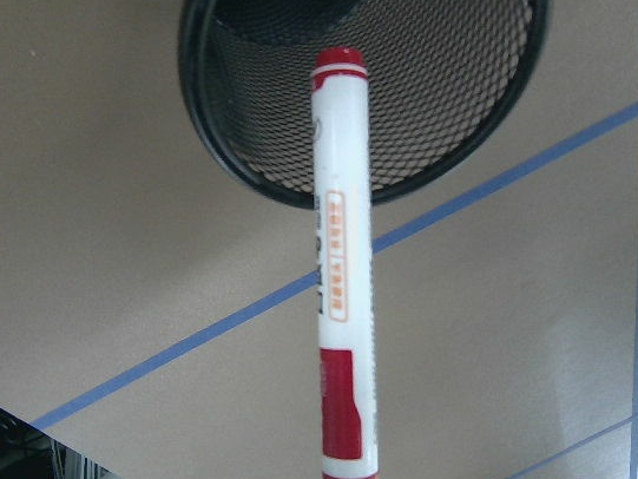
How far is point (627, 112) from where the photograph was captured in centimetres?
31.6

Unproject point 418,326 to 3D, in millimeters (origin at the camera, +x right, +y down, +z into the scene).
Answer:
(70, 61, 386)

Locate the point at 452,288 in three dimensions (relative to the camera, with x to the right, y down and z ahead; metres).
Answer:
(0.090, 0.033, 0.370)

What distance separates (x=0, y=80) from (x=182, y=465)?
12.22 inches

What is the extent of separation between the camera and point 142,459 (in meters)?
0.398

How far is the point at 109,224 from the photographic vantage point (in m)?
0.271

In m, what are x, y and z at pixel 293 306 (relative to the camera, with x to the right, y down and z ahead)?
(-0.016, 0.042, 0.340)

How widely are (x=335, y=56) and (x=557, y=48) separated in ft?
0.627

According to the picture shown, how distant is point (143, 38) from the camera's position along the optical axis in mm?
223

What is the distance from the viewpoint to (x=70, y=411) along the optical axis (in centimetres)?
34.7

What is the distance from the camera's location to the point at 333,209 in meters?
0.135

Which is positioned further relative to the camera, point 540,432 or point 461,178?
point 540,432

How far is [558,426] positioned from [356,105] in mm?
516

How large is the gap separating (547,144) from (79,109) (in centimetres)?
24.6

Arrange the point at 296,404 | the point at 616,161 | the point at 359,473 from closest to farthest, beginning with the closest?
the point at 359,473
the point at 616,161
the point at 296,404

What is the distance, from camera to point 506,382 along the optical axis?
46.4 cm

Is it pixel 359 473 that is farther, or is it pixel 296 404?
pixel 296 404

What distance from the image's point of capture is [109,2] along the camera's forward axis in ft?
0.696

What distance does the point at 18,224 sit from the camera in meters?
0.258

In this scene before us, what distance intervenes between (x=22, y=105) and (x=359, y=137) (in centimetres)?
16.2

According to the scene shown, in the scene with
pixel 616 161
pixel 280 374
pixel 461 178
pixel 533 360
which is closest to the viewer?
pixel 461 178

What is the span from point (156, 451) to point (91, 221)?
0.210m

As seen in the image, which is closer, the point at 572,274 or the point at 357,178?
the point at 357,178
